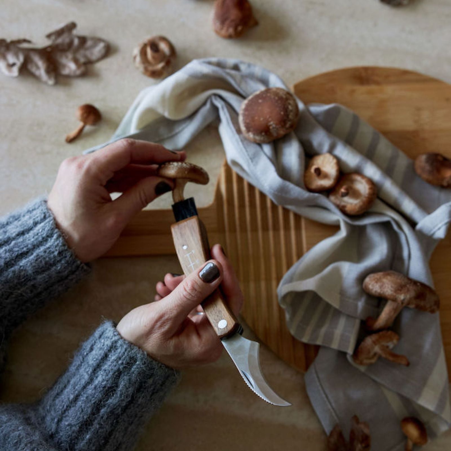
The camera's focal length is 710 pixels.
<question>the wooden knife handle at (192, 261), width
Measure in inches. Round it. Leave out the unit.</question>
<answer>1</answer>
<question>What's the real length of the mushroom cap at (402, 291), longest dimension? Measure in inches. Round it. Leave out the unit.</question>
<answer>3</answer>
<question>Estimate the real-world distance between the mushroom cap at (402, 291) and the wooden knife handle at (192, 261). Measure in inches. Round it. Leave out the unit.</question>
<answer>8</answer>
